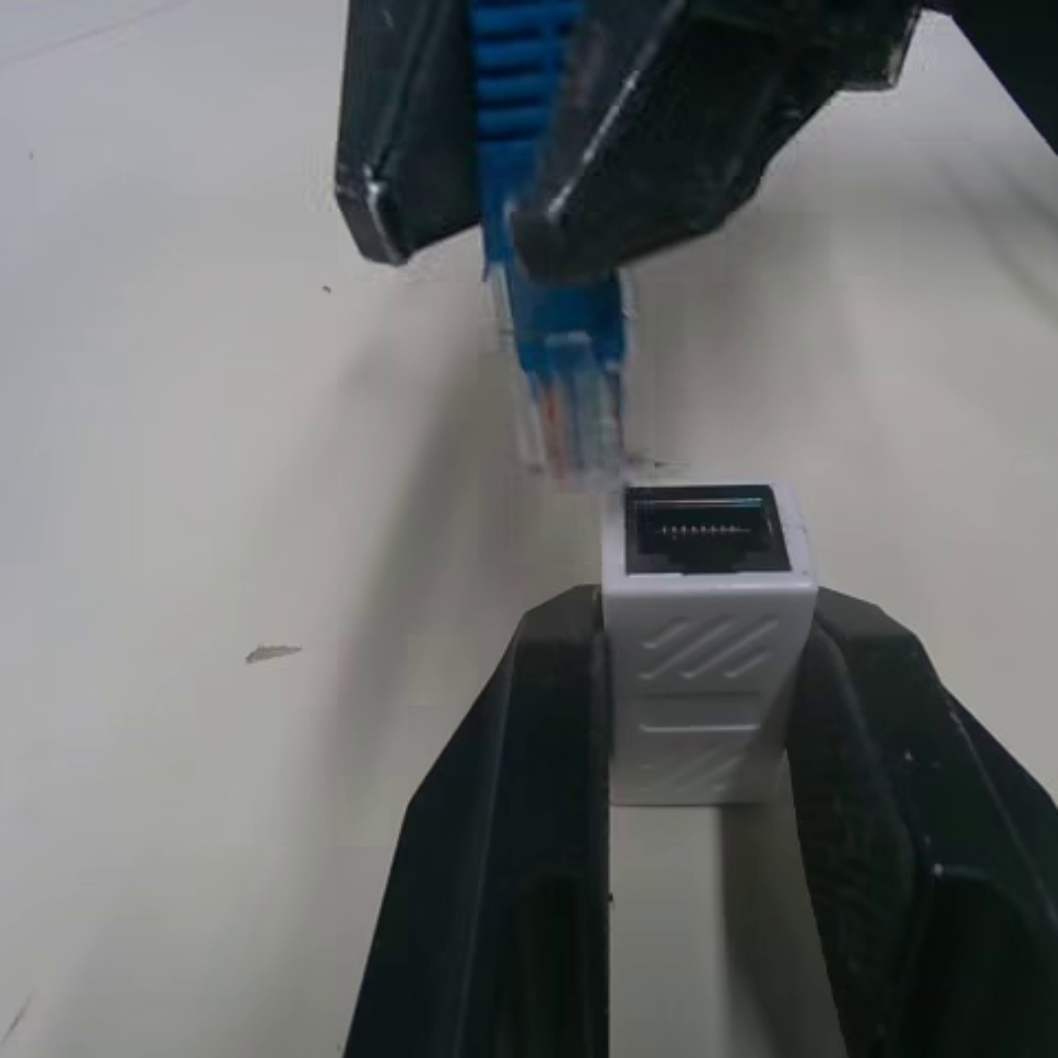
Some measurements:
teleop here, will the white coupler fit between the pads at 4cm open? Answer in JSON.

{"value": true}

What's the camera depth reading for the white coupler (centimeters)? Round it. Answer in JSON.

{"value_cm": 8}

